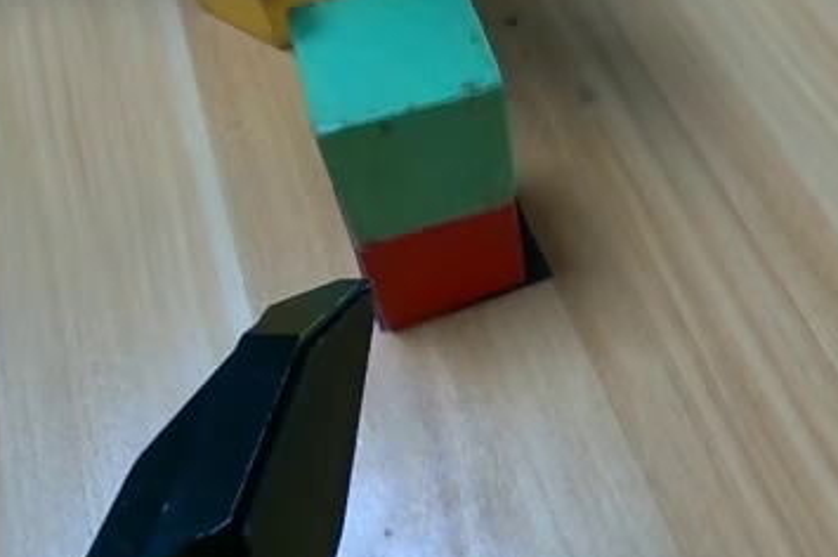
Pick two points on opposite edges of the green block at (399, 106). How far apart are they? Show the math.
Actual span ≈ 3.9 cm
Opposite edges: (312, 128), (498, 82)
Span in pixels = √((498 − 312)² + (128 − 82)²) = 192 px
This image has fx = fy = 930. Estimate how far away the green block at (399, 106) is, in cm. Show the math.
Depth = focal length × actual span ÷ span in pixels = 930 × 3.9 ÷ 192 = 18.9 cm
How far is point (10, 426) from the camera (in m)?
0.235
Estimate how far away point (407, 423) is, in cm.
23.1
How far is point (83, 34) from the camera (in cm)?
31.6
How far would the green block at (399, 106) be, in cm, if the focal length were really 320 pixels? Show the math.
Depth = focal length × actual span ÷ span in pixels = 320 × 3.9 ÷ 192 = 6.5 cm
